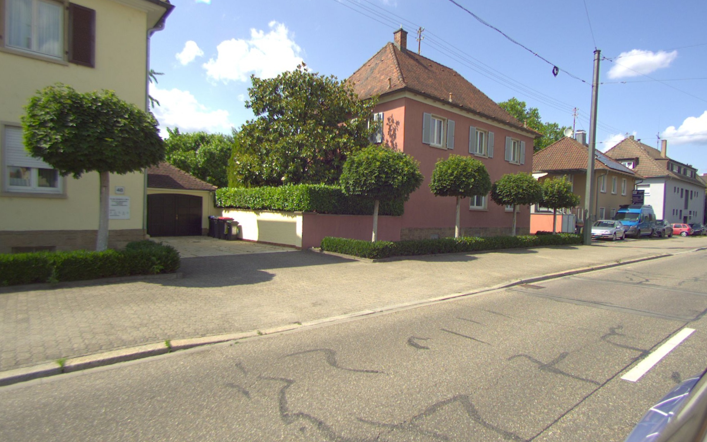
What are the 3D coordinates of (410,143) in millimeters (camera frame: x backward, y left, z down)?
(-17546, -2604, -3393)

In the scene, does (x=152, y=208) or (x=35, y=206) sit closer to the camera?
(x=35, y=206)

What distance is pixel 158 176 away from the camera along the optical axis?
772 inches

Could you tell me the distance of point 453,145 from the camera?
19.5 metres

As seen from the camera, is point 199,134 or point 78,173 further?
point 199,134

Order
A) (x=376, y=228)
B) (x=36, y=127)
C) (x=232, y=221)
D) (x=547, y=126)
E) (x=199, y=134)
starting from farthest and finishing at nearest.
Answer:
(x=547, y=126)
(x=199, y=134)
(x=232, y=221)
(x=376, y=228)
(x=36, y=127)

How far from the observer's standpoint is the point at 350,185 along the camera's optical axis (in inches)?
479

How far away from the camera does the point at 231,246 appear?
1535 centimetres

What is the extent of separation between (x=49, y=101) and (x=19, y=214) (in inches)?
142

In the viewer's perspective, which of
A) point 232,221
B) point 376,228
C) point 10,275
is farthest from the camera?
point 232,221

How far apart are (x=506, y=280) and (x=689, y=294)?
147 inches

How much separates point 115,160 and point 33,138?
130cm

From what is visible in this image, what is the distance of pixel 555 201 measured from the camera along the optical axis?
21745 mm

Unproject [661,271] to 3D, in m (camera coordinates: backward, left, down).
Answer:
(-12.10, -9.66, 1.53)

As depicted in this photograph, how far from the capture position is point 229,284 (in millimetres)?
7686

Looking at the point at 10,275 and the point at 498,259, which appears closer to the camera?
the point at 10,275

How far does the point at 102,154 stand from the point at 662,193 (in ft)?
184

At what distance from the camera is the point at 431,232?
1876 cm

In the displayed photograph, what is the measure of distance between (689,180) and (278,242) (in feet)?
194

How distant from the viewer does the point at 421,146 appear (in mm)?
18032

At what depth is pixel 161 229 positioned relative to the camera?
19.2 m

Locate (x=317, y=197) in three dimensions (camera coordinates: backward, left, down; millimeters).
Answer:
(-14048, 1326, -834)

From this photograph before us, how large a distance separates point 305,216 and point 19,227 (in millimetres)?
7869
